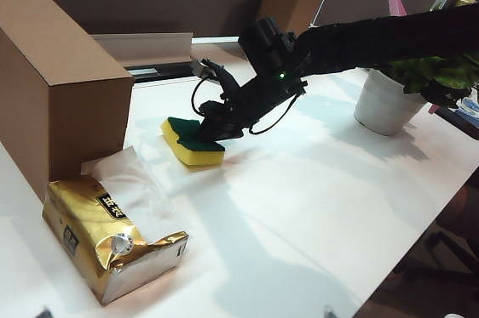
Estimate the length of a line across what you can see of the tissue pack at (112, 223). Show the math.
Actual span ≈ 13.9 cm
Endpoints: (81, 176), (151, 280)
Span in pixels = √((151 - 81)² + (280 - 176)²) = 125 px
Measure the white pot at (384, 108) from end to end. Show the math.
Actual span ≈ 12.8 cm
Endpoints: (361, 93), (409, 120)
Span in pixels = √((409 - 361)² + (120 - 93)²) = 55 px
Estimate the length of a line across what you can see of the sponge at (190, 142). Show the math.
Actual span ≈ 10.8 cm
Endpoints: (167, 118), (212, 164)
Span in pixels = √((212 - 167)² + (164 - 118)²) = 64 px
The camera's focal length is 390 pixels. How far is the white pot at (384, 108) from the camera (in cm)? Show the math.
Distance from the camera = focal length · actual span / span in pixels = 390 · 12.8 / 55 = 90.8 cm
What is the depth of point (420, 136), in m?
1.021
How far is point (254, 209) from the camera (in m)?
0.582
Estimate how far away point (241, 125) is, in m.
0.614
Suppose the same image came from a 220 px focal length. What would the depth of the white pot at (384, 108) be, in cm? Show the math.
Distance from the camera = focal length · actual span / span in pixels = 220 · 12.8 / 55 = 51.2 cm
